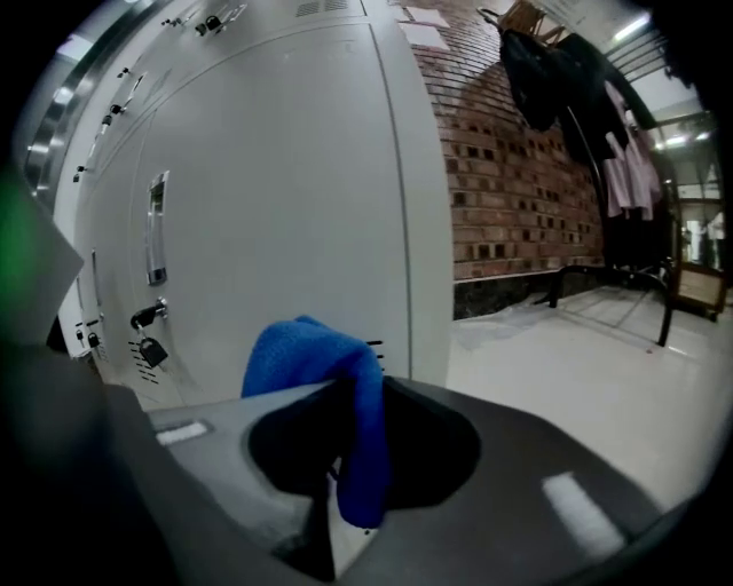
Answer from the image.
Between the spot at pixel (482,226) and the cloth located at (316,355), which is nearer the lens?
The cloth located at (316,355).
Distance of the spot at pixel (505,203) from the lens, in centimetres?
Roughly 49.9 cm from the viewpoint.
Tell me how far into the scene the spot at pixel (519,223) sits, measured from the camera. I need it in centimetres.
Depth: 51.0 cm.
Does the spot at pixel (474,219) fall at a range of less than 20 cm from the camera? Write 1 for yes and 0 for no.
0
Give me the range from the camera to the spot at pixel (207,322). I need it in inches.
Approximately 4.5 in.
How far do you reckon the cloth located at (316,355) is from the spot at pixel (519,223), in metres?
Close to 0.797 m.
